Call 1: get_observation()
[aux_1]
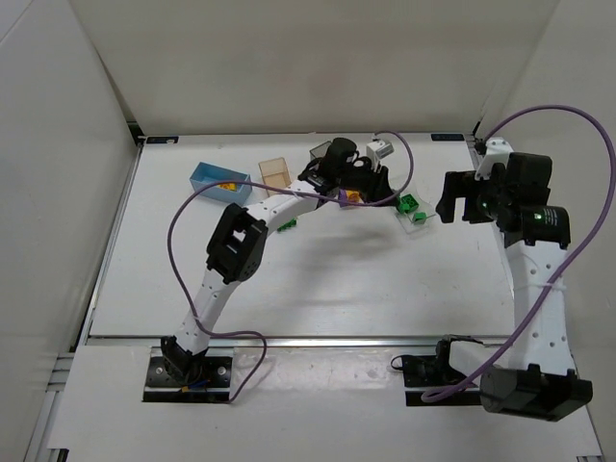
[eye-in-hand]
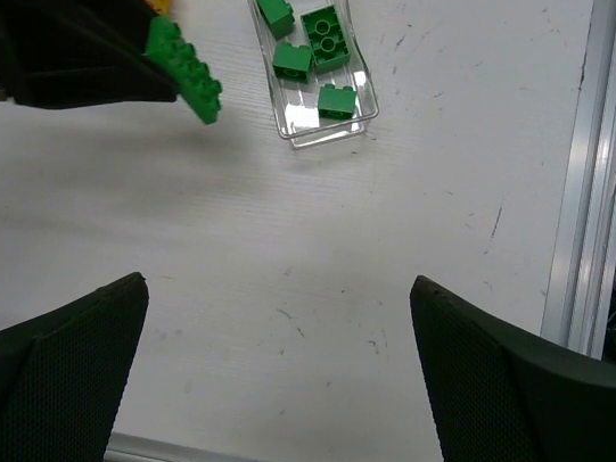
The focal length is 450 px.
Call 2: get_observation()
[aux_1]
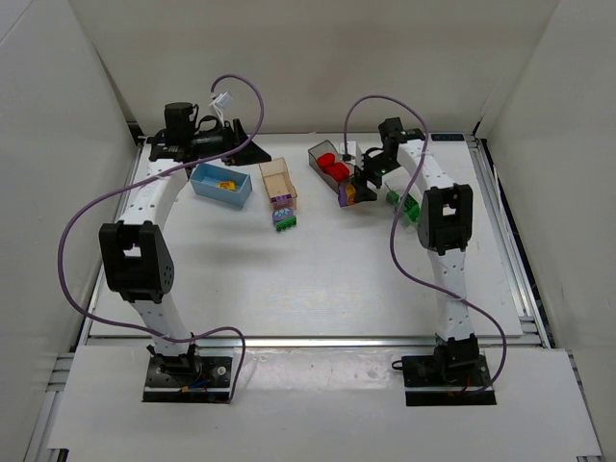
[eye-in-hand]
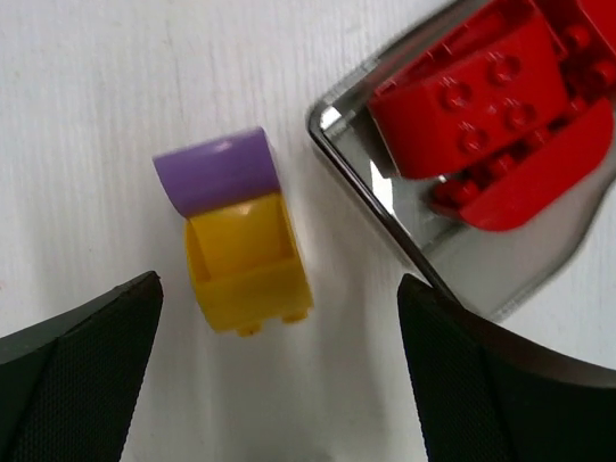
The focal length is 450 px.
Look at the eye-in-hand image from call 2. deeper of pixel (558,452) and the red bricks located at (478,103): the red bricks located at (478,103)
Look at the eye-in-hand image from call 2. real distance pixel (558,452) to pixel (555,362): 2.1 cm
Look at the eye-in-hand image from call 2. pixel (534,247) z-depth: 19.3 cm
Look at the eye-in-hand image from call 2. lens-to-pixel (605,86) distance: 15.3 cm
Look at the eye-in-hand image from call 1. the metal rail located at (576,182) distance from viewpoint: 41.0 cm
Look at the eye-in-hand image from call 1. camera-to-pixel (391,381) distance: 41.1 cm
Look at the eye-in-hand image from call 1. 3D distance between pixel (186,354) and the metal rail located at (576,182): 39.5 cm
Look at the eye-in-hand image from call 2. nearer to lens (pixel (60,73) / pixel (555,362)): pixel (555,362)
